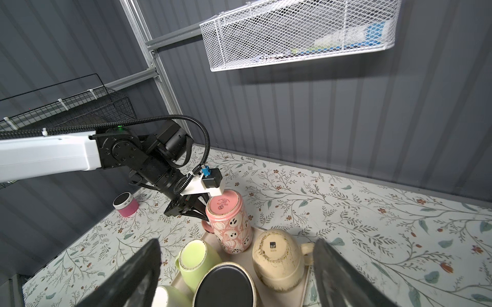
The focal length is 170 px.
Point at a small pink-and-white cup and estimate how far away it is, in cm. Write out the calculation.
Position in the image: (125, 204)
Edge pixels: (119, 195), (132, 213)
Size in the image = √((132 - 119)² + (213 - 195)²) = 22 px
True size ≈ 8.1 cm
Depth = focal length × true size / size in the image = 170 × 8.1 / 22 = 62.6 cm
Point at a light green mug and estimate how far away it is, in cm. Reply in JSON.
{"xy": [198, 257], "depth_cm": 33.1}
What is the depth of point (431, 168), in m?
0.41
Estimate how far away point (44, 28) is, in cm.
51.1
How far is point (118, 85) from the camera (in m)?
0.67
